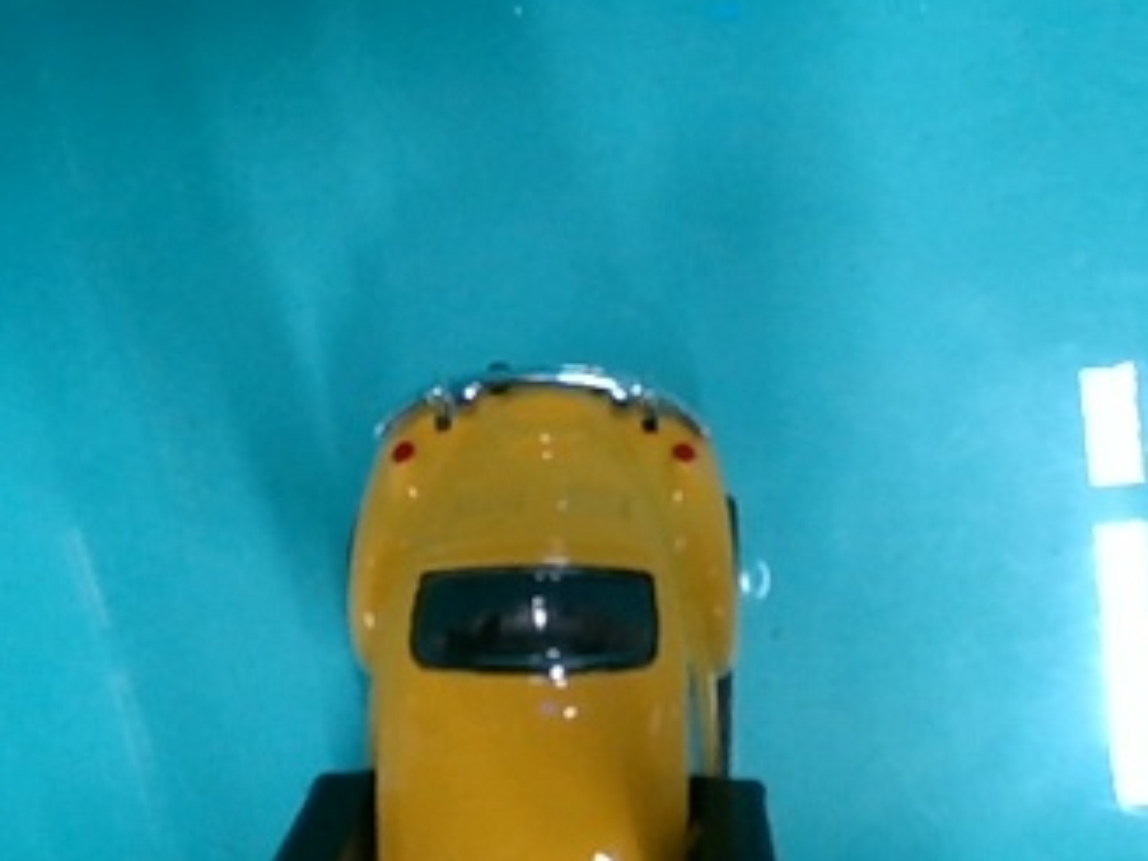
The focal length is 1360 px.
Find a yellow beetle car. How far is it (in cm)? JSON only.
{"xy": [544, 533], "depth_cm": 14.5}
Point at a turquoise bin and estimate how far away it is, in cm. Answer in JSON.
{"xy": [1072, 19], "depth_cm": 16.4}
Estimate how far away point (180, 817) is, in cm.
20.8
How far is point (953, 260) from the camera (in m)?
0.174
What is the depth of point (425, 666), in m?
0.140
